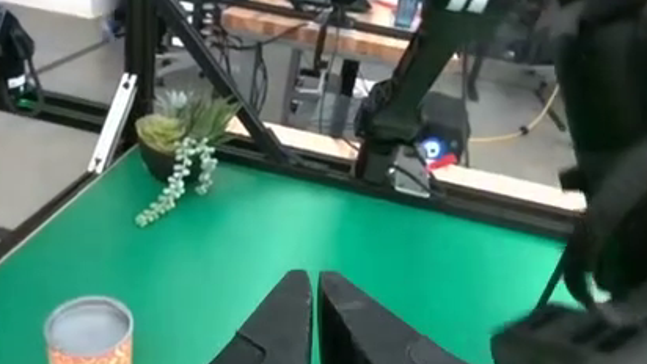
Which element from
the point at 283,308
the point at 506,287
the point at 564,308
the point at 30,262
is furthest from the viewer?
the point at 506,287

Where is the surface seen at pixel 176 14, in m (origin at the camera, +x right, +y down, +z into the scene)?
(-0.194, -0.219, 0.671)

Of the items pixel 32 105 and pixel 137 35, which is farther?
pixel 32 105

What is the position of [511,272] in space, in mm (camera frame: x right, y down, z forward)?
(224, 110, 635)

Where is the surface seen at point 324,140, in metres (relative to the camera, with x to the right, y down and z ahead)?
(-0.002, -0.069, 0.876)

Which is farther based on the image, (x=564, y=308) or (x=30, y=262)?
(x=30, y=262)

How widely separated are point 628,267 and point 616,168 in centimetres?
4.1

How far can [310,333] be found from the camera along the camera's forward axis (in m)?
0.078

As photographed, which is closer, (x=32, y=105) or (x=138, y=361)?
(x=138, y=361)

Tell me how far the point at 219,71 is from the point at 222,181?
148 mm

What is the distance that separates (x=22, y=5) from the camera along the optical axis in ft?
14.404

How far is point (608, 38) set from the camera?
20.4 cm

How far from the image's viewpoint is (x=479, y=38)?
1.721 feet

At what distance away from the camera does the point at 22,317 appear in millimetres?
421

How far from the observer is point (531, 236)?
2.373 feet

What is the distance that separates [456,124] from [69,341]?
194.6 cm

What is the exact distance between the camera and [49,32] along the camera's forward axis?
3910 millimetres

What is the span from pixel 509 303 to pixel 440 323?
0.337 ft

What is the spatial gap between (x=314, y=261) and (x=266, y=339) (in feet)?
1.676

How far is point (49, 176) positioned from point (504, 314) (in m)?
2.161

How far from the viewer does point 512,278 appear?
24.51 inches

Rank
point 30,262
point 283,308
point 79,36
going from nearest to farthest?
point 283,308 → point 30,262 → point 79,36

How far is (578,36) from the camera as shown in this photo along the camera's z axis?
215 mm
